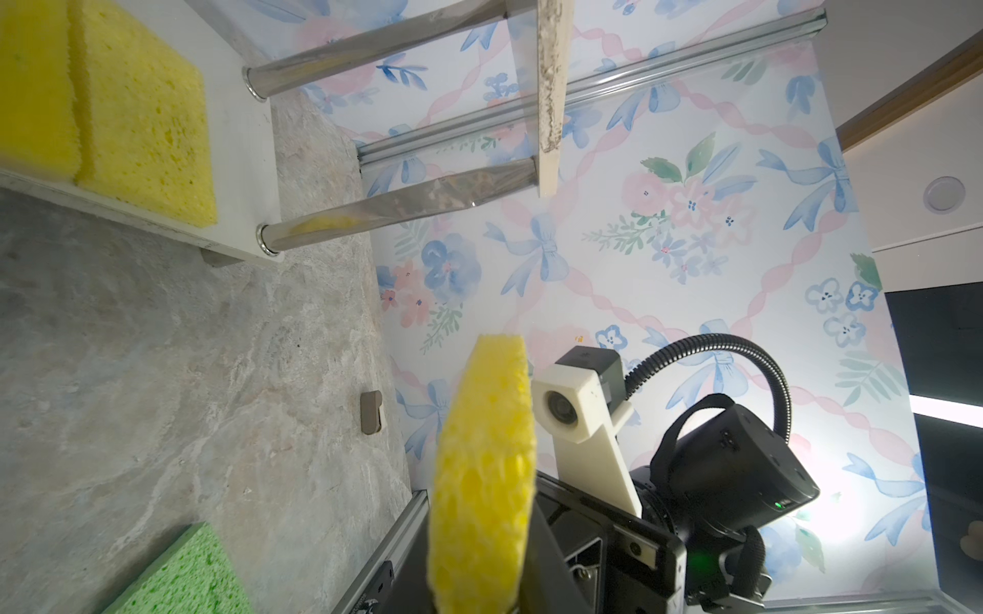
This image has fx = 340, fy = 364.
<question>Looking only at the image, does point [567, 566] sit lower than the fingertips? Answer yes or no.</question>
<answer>yes</answer>
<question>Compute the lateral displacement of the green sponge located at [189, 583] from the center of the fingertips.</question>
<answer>left by 22.1 centimeters</answer>
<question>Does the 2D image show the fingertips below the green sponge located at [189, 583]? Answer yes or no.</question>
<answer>no</answer>
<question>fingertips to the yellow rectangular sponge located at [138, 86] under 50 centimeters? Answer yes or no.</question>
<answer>yes</answer>
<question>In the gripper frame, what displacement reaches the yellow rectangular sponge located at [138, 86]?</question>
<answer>left by 22.4 centimeters; up by 11.3 centimeters; forward by 20.8 centimeters</answer>
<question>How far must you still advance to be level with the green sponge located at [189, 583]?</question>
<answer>8.9 centimeters</answer>
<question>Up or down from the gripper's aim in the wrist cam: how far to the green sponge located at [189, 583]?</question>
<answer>down by 19.9 centimeters</answer>
